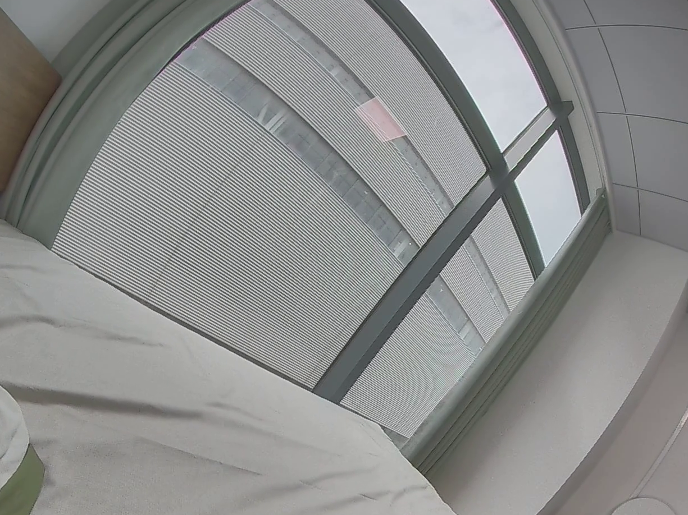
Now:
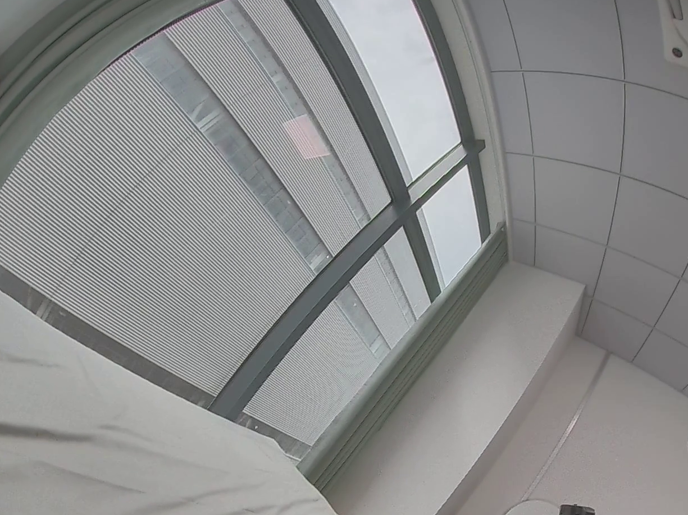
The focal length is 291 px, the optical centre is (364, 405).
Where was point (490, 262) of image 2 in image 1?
[593, 233]
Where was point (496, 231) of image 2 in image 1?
[596, 199]
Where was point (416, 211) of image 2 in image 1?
[514, 180]
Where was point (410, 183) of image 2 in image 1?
[503, 150]
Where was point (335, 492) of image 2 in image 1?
[436, 482]
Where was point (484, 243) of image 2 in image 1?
[585, 213]
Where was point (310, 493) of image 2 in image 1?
[419, 480]
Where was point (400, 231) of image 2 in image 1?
[497, 205]
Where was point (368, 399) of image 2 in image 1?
[474, 383]
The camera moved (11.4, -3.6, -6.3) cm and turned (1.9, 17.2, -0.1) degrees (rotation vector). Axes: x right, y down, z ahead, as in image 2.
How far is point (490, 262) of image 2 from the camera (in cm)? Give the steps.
In image 1: (593, 233)
Lens distortion: too large to triangulate
Depth: about 228.7 cm
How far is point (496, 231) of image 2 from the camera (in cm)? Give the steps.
In image 1: (596, 199)
Lens distortion: too large to triangulate
Depth: about 217.9 cm
